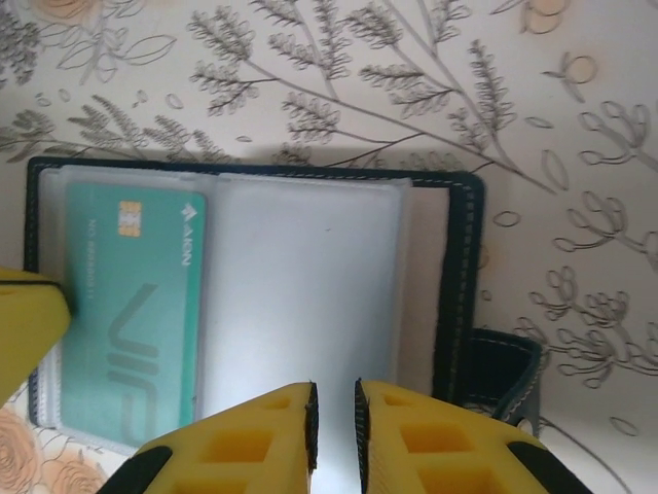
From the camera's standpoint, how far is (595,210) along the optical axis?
0.336 feet

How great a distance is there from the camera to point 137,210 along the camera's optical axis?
124 mm

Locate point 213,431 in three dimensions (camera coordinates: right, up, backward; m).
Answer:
(-0.020, -0.031, -0.067)

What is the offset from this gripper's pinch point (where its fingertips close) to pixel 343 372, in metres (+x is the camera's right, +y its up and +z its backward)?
(0.002, 0.002, -0.014)

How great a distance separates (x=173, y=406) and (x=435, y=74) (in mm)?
127

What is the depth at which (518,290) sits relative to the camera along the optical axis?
10.9 cm

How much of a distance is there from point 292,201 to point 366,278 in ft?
0.093

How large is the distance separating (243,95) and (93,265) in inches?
2.92

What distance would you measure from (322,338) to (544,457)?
0.061 m

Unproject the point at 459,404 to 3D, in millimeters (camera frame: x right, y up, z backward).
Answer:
(35, -44, -111)

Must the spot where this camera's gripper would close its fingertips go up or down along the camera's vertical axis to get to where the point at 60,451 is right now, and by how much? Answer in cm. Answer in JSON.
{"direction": "down", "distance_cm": 4.6}

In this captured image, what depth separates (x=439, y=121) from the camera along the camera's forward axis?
11.2 centimetres

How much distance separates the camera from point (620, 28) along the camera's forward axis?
0.099 m

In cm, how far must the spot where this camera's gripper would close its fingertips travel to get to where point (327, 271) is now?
3.2

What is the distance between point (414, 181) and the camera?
110mm

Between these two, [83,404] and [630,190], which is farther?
[83,404]

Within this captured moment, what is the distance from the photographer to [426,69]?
0.366ft

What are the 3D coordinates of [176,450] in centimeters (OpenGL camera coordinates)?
(-2.4, -3.1, -6.1)

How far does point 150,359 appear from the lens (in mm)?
128

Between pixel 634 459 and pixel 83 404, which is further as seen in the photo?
pixel 83 404

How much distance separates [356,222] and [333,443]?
6.1cm

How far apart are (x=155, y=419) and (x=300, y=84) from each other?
0.380ft

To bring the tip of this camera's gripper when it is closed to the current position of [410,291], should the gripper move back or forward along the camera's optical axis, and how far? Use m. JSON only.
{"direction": "forward", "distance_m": 0.020}

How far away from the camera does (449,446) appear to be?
0.232 ft

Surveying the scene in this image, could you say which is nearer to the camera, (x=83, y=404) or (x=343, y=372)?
(x=343, y=372)
